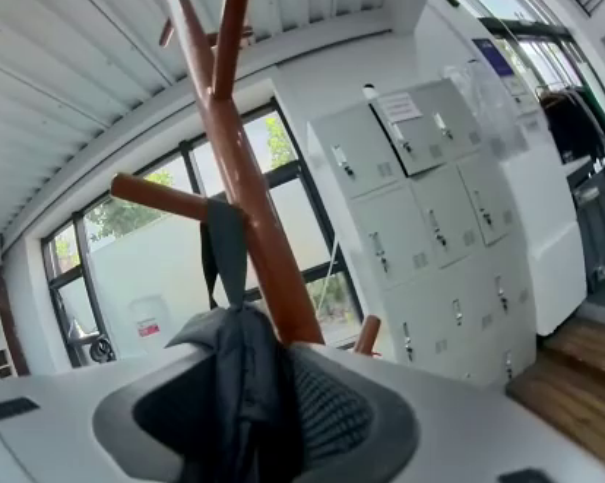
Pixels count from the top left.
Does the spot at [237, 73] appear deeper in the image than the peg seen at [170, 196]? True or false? True
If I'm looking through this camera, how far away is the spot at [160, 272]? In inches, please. 68.7 in
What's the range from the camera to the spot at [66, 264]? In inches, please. 72.0 in
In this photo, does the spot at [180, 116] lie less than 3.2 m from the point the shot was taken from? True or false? True
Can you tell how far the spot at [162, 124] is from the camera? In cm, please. 147.8 cm
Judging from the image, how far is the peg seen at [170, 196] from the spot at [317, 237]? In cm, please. 162.9 cm
